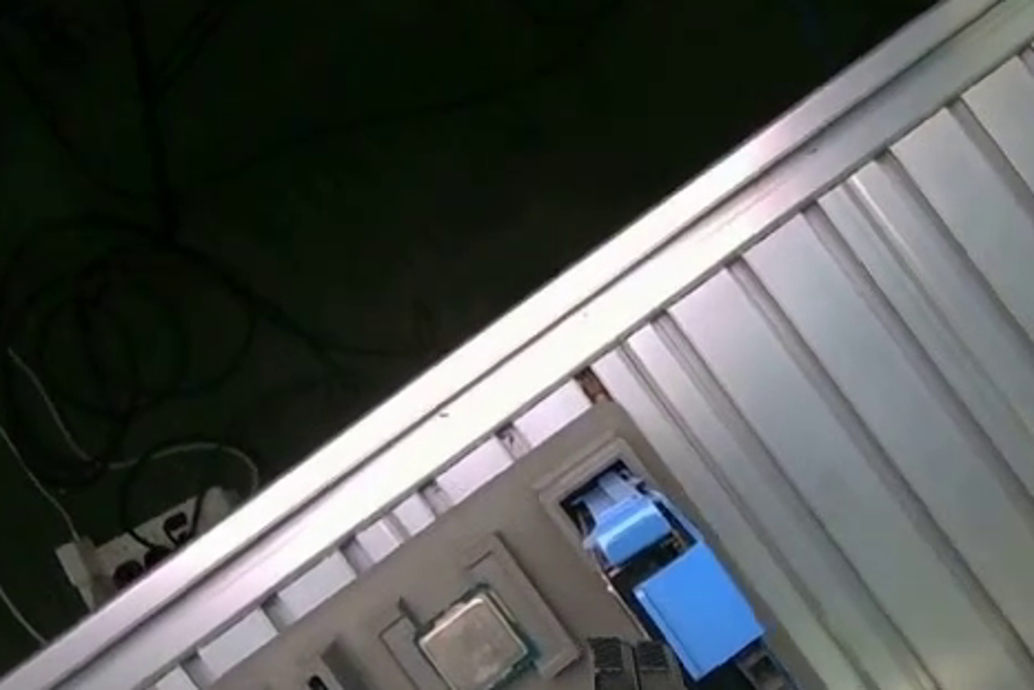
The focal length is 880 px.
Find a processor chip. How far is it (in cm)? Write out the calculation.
Position in the image: (475, 651)
Edges: (447, 610), (501, 683)
Span in the image = √((501 - 447)² + (683 - 610)²) = 91 px
Real span ≈ 3.5 cm
Depth = focal length · real span / span in the image = 880 · 3.5 / 91 = 33.8 cm
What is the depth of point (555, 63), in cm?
121.3
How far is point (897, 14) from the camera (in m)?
1.24
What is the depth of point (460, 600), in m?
0.34
